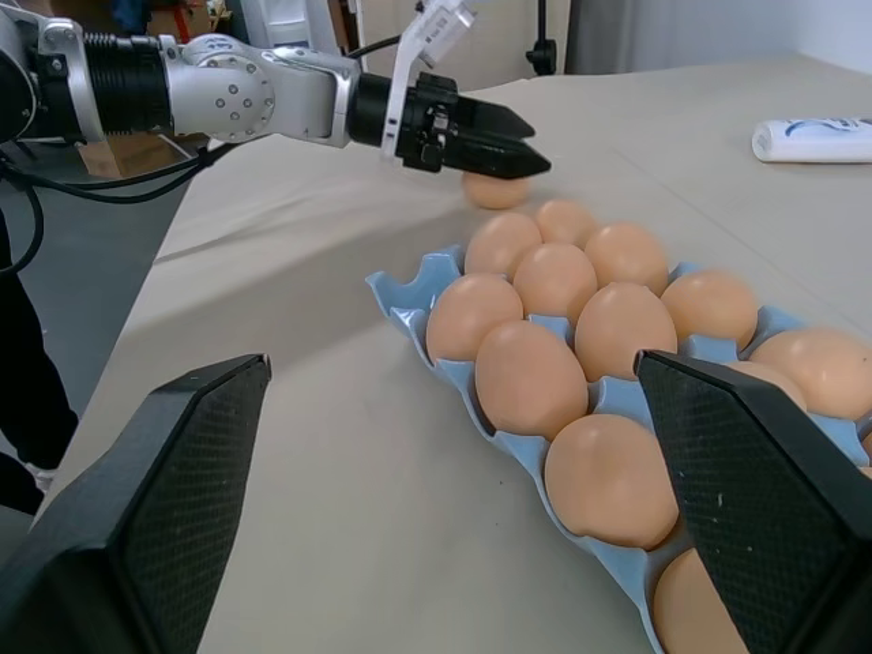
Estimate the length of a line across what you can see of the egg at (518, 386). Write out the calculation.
True size ≈ 4.0 cm
Endpoints: (484, 411), (570, 350)
Apparent size = √((570 - 484)² + (411 - 350)²) = 105 px
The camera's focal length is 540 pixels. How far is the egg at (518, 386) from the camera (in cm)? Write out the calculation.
Distance = focal length · true size / apparent size = 540 · 4.0 / 105 = 20.6 cm
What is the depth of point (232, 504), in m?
0.082
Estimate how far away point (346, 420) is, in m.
0.253
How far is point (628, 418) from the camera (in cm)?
18.3
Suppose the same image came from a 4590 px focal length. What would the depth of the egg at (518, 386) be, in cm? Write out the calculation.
Distance = focal length · true size / apparent size = 4590 · 4.0 / 105 = 174.9 cm
